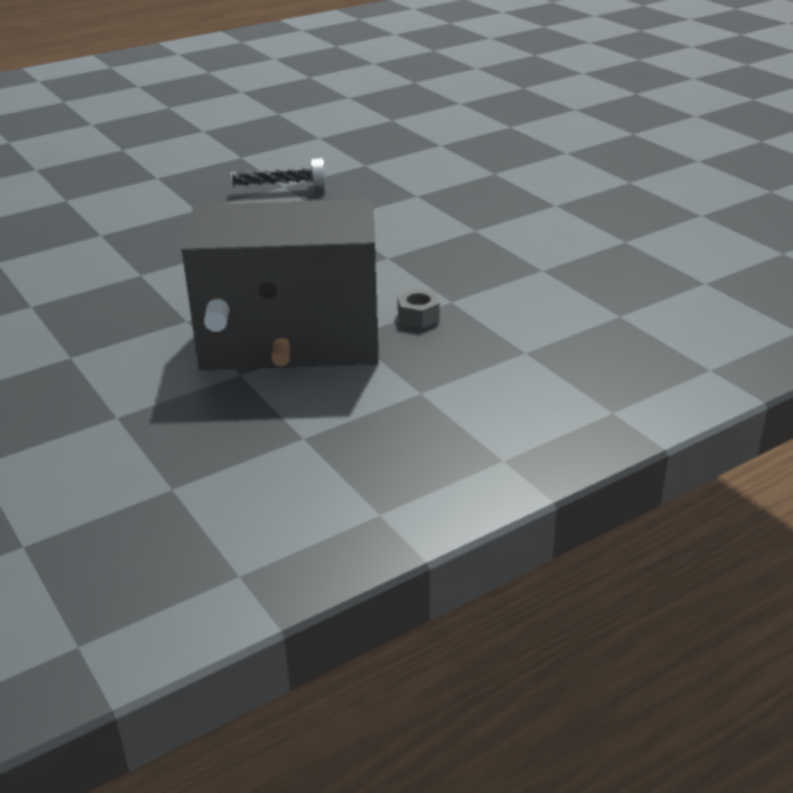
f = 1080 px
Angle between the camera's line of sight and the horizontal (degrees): 34
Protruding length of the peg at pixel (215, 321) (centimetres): 1.2
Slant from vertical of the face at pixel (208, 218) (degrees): 90
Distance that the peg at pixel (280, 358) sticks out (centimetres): 1.1
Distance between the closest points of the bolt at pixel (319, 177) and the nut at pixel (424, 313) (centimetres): 14.9
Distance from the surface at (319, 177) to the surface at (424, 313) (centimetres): 17.1
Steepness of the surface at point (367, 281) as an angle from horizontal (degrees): 90
